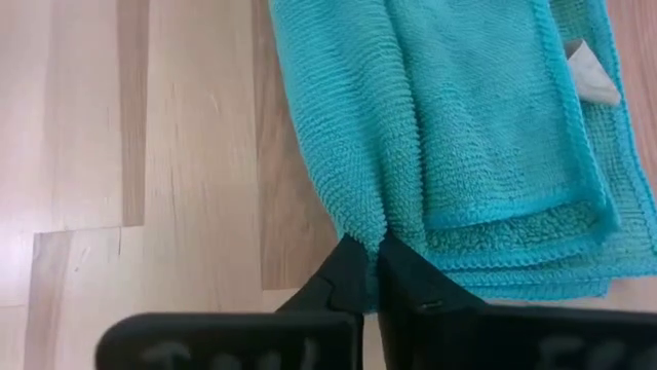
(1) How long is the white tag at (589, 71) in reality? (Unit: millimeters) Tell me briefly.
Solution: About 25 millimetres, I think.
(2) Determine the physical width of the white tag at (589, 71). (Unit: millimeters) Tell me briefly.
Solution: I'd put it at 11 millimetres.
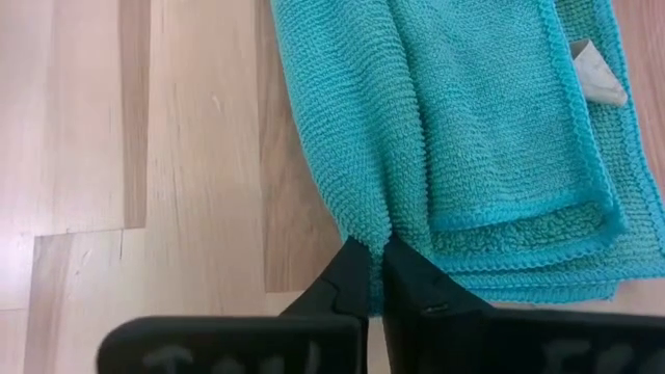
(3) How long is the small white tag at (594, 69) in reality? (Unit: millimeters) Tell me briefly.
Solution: About 24 millimetres, I think.
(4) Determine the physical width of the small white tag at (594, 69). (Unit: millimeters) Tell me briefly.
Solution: I'd put it at 11 millimetres.
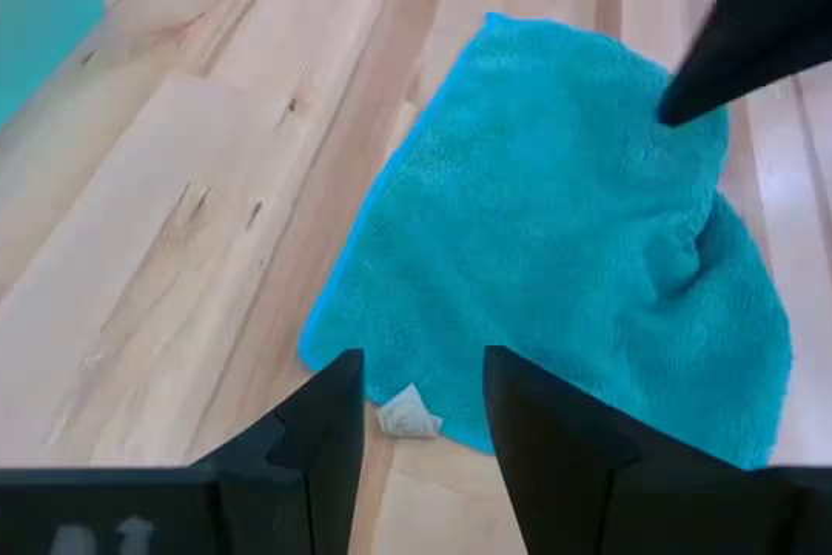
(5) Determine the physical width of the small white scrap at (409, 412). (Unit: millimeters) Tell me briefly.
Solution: I'd put it at 18 millimetres.
